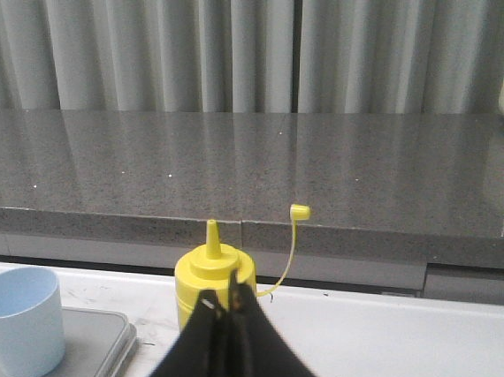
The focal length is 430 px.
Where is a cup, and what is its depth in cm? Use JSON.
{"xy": [18, 318], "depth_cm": 35.7}
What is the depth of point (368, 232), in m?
0.518
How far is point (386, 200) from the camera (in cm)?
59.2
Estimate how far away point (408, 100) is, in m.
1.020
